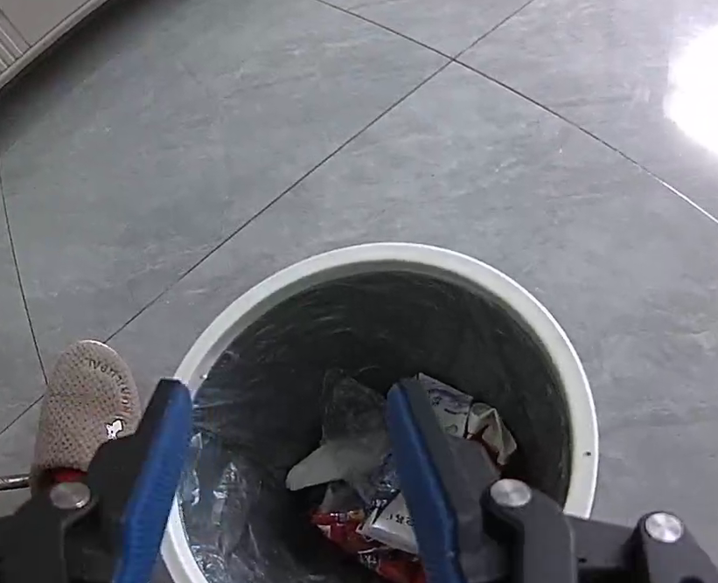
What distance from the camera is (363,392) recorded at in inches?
15.31

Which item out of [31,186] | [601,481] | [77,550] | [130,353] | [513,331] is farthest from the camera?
[31,186]

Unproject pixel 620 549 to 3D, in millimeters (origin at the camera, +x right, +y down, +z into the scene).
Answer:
(45, 44, 76)

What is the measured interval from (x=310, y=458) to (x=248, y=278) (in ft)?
1.06

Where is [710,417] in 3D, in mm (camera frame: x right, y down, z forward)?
(343, 126, 429)

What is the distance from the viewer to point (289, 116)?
0.79 m

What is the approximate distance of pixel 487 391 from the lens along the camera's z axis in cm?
36.7

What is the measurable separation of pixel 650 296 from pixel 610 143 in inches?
8.33

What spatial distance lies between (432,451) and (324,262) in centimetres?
22.9

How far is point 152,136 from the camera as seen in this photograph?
88.2cm

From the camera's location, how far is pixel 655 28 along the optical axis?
2.195 feet

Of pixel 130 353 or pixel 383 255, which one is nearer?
pixel 383 255

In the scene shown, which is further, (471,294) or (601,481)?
(601,481)

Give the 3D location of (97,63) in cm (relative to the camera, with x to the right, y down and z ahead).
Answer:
(-63.4, -56.0, 112.3)

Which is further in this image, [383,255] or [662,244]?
[662,244]

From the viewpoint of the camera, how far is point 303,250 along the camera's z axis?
0.66m

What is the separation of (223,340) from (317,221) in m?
0.38

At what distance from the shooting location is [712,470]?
40.5cm

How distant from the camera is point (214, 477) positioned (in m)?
0.31

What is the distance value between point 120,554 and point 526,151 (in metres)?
0.65

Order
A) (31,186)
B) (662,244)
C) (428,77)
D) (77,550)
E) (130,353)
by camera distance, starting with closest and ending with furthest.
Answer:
(77,550), (662,244), (130,353), (428,77), (31,186)

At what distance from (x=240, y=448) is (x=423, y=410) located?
0.857 feet

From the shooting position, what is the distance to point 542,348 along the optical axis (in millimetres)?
261
